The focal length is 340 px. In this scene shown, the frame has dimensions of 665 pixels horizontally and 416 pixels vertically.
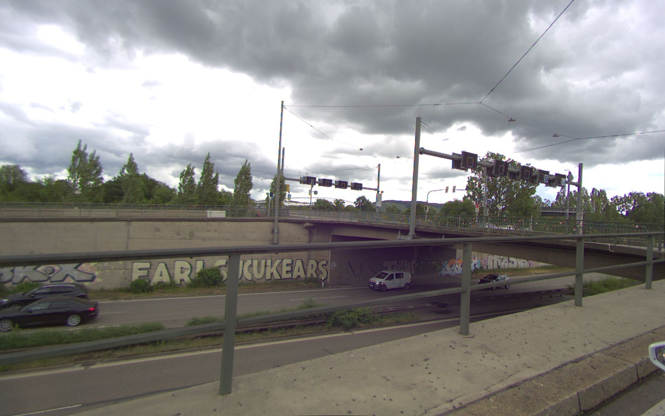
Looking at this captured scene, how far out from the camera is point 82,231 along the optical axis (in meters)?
27.3

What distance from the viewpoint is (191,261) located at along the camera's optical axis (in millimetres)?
31328

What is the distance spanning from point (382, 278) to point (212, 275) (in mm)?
16961

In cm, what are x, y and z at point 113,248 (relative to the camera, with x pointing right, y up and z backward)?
(-1843, -299, -2832)

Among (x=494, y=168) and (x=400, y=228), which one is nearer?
(x=400, y=228)

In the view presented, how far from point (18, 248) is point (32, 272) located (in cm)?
195

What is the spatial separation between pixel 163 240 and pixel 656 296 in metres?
32.1

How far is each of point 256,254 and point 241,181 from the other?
13.2 meters

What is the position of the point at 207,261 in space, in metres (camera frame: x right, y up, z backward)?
(-11.95, -4.61, -32.08)

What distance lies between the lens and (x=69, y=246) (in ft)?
88.1

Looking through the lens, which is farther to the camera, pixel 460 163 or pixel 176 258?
pixel 176 258

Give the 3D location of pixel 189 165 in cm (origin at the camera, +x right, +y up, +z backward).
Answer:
(-1783, 527, -4194)

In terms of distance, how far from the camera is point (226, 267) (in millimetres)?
32952

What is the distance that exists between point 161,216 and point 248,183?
624 inches

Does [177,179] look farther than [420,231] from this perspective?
Yes

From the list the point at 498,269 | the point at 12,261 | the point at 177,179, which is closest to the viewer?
the point at 12,261

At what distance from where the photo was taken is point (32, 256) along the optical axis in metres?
25.7

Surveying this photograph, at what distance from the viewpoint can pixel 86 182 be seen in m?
36.1

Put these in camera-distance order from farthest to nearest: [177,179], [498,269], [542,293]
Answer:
[498,269] > [177,179] > [542,293]

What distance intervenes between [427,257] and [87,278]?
125ft

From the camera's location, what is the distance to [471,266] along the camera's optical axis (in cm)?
5283

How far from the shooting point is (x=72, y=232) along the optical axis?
88.4 ft

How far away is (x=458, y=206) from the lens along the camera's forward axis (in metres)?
73.1
